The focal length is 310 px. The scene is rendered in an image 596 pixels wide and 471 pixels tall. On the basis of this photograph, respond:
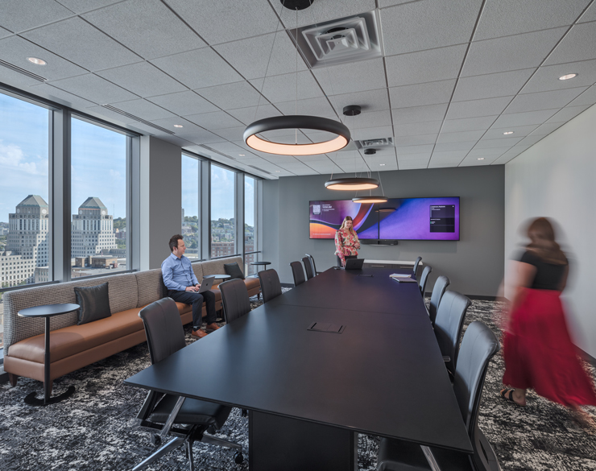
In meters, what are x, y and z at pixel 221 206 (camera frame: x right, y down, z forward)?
(-1.80, -0.68, 7.24)

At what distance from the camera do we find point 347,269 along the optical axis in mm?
5180

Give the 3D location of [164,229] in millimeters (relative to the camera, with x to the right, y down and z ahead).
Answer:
(-2223, -107, 5148)

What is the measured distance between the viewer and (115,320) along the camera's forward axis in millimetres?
3557

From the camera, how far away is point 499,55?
2.55 metres

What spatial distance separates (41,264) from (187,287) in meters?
1.73

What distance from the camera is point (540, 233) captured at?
2434mm

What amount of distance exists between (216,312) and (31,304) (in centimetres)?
240

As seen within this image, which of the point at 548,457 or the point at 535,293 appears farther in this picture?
the point at 535,293

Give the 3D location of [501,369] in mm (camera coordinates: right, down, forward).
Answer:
(2231, 1467, 3387)

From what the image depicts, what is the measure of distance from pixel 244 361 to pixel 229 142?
171 inches

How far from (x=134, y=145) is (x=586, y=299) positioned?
21.6ft

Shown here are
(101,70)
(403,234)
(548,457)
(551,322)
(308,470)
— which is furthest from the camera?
(403,234)

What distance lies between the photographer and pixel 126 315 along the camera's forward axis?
3.79m

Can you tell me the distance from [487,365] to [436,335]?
4.51 ft

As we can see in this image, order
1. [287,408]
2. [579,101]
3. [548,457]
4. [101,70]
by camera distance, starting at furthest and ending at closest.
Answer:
1. [579,101]
2. [101,70]
3. [548,457]
4. [287,408]

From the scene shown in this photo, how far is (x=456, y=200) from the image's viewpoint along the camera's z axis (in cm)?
707

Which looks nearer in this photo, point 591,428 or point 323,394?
point 323,394

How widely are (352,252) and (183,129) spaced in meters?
3.57

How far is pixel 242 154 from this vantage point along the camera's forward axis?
5.96 metres

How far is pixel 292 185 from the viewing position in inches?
335

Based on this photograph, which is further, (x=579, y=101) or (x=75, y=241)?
(x=75, y=241)

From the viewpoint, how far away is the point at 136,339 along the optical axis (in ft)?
11.8
